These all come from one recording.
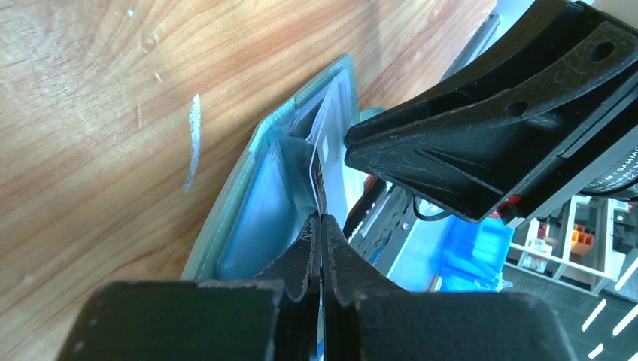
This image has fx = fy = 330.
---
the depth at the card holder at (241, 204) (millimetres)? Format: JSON {"estimate_mm": 132}
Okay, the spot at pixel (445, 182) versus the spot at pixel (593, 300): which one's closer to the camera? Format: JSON {"estimate": "spot at pixel (445, 182)"}
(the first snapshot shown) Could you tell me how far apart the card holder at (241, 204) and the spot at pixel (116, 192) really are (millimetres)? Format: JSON {"estimate_mm": 45}
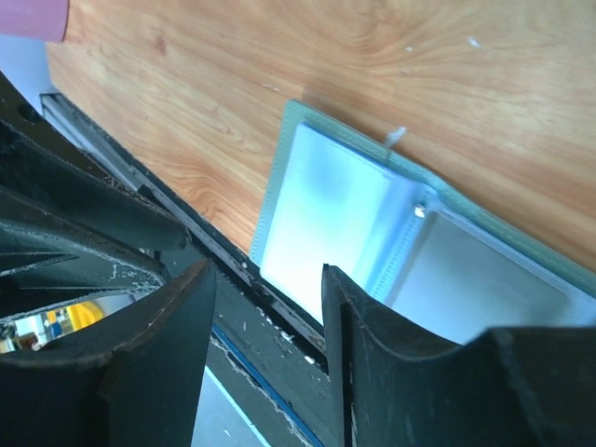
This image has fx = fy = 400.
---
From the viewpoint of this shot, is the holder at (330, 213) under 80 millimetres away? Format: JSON {"estimate": false}
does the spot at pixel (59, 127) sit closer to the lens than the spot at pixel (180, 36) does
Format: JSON {"estimate": false}
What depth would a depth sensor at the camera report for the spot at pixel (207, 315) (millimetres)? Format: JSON {"estimate_mm": 130}
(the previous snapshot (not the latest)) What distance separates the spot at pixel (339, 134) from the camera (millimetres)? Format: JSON {"estimate_mm": 183}
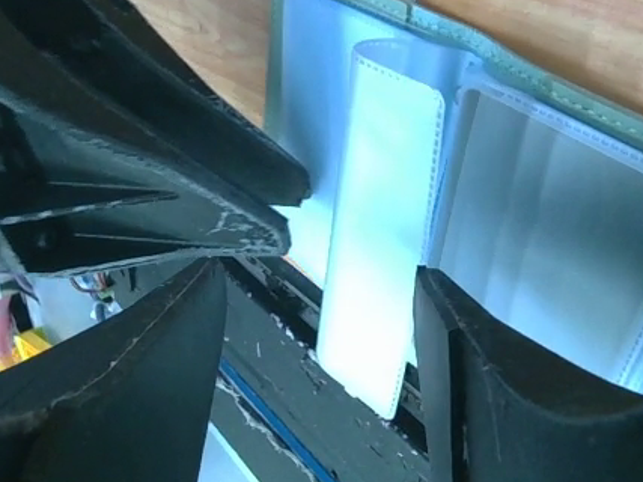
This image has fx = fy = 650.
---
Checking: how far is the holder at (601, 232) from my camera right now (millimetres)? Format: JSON {"estimate_mm": 134}
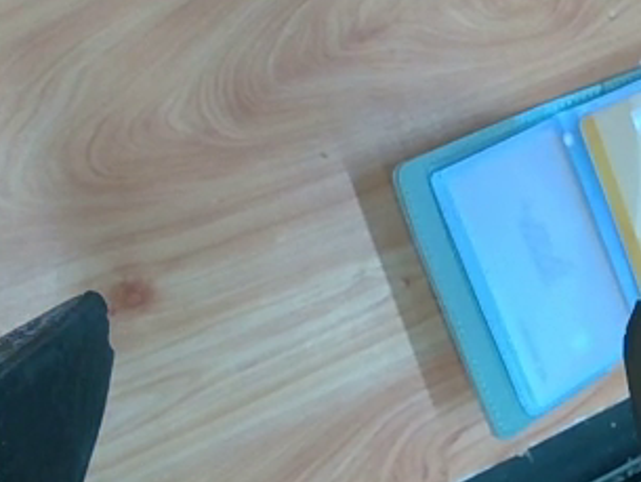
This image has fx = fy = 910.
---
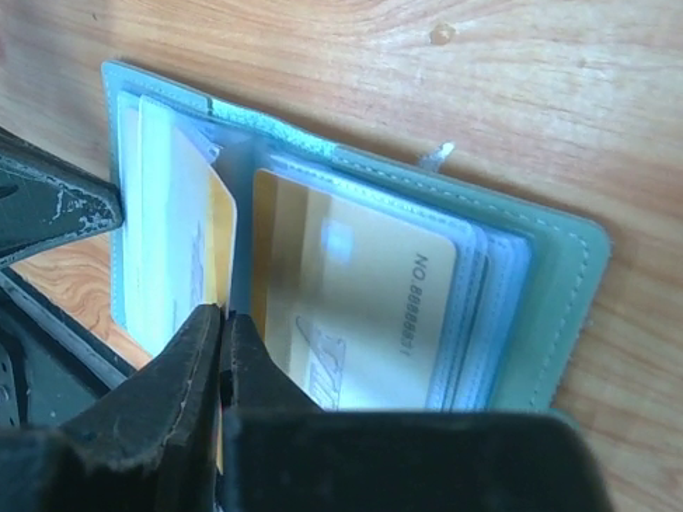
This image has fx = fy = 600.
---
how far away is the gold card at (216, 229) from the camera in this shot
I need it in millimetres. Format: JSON {"estimate_mm": 162}
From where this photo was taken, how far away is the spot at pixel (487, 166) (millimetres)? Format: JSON {"estimate_mm": 126}
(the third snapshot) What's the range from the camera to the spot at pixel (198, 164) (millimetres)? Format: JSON {"estimate_mm": 178}
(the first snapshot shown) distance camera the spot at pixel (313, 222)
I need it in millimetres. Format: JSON {"estimate_mm": 132}
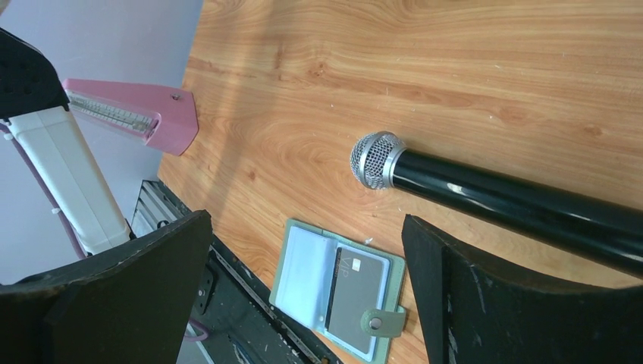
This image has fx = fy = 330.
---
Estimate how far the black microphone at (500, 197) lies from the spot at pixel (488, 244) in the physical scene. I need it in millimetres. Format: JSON {"estimate_mm": 51}
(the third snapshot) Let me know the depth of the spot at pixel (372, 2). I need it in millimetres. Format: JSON {"estimate_mm": 173}
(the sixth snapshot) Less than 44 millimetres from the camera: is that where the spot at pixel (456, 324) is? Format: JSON {"estimate": false}
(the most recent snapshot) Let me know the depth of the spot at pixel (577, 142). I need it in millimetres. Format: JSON {"estimate_mm": 212}
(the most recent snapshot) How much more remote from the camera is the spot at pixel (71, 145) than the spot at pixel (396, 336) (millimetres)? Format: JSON {"estimate_mm": 101}
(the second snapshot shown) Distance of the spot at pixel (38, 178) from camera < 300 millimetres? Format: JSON {"estimate": true}
